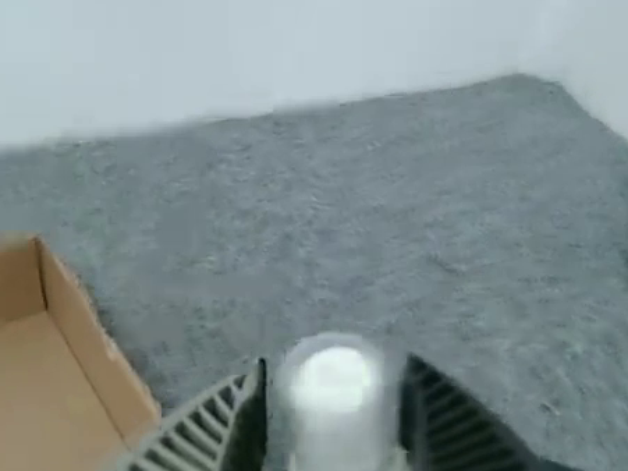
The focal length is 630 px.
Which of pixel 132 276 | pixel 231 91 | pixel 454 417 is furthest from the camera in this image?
pixel 231 91

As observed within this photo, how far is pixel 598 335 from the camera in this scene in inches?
18.10

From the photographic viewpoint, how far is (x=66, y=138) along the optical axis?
537 mm

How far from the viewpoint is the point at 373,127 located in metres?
0.62

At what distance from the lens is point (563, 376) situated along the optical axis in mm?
421

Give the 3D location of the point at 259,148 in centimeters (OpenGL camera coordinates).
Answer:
(-4.7, 7.6, -56.1)

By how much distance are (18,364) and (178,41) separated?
11.99 inches

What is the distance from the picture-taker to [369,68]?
2.214ft

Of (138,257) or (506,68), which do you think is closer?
(138,257)

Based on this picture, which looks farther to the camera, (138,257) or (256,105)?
(256,105)

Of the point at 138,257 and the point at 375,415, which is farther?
the point at 138,257

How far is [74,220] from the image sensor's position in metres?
0.46

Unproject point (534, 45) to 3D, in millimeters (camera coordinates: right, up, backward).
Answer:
(272, 234, -790)

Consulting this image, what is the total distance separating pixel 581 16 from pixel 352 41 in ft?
0.98

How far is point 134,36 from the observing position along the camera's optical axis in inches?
20.53

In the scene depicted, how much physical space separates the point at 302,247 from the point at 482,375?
6.33 inches

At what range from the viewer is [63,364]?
35.7cm

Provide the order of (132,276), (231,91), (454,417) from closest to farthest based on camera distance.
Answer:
(454,417) < (132,276) < (231,91)

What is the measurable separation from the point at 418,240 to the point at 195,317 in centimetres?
19.5

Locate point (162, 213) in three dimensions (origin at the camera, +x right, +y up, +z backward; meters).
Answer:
(-0.113, 0.016, -0.477)

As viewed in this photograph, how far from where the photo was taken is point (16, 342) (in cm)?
36.3

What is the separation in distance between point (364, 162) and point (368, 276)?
142 millimetres

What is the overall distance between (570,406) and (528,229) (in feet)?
0.60
